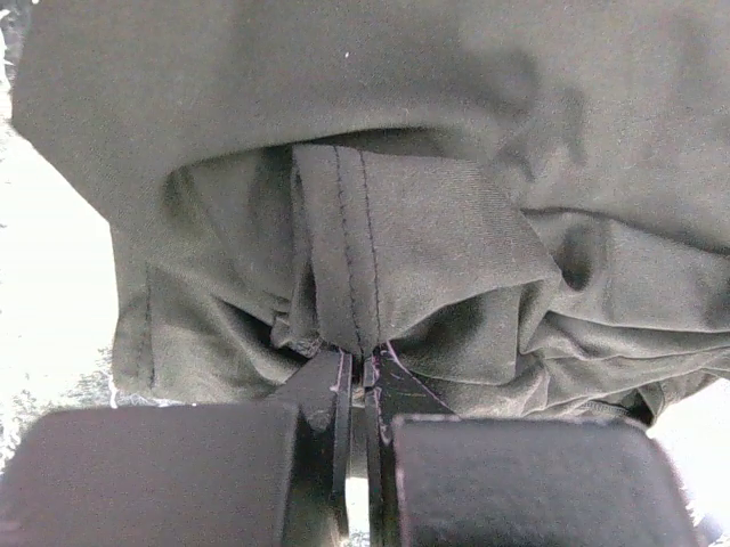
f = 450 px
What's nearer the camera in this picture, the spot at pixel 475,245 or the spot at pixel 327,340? Looking at the spot at pixel 475,245 and the spot at pixel 327,340, what sits nearer the lens is the spot at pixel 327,340.
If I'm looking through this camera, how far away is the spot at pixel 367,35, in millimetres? The spot at pixel 367,35 sits 151 millimeters from the camera.
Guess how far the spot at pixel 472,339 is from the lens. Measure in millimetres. From the viewpoint of this photo, the spot at pixel 472,339 is 176 millimeters away.
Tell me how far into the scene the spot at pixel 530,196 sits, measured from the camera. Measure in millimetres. The depth at the spot at pixel 530,196 is 202 millimeters.
